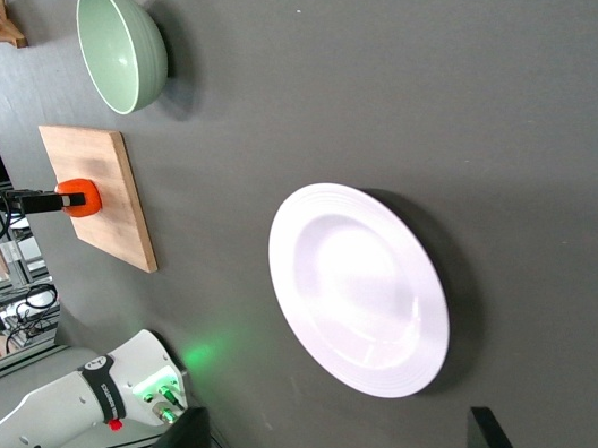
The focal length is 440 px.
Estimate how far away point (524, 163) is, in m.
0.30
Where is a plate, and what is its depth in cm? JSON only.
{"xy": [358, 290], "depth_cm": 44.0}
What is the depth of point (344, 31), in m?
0.35
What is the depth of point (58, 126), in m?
0.80
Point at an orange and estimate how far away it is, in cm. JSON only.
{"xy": [94, 198], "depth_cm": 78.3}
